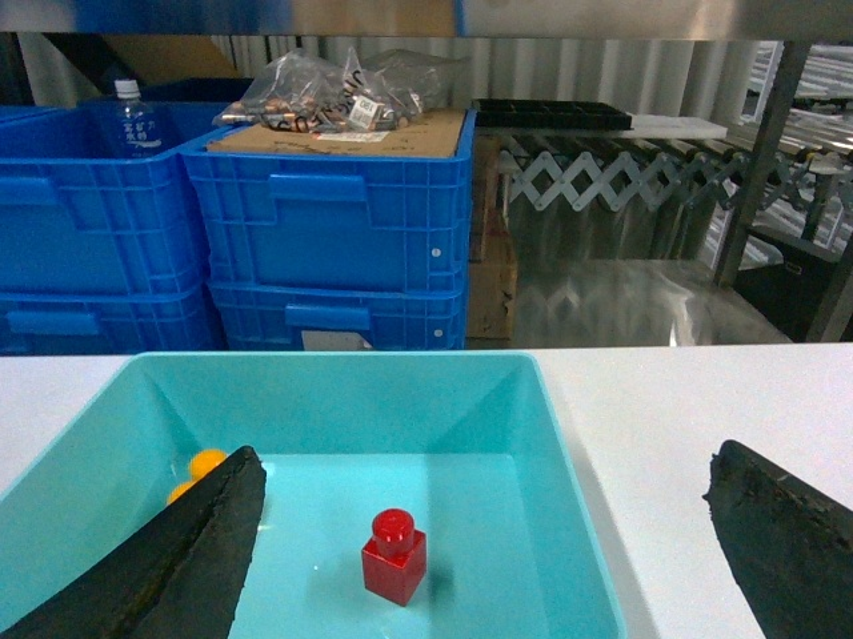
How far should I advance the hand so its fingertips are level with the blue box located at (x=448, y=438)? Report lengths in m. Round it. about 0.27 m
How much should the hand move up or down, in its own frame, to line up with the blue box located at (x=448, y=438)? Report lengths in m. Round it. down by 0.23 m
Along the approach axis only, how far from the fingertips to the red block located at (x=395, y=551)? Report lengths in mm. about 138 mm
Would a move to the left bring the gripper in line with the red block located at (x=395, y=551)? yes
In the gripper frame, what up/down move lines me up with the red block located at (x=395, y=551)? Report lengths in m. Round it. down by 0.21 m
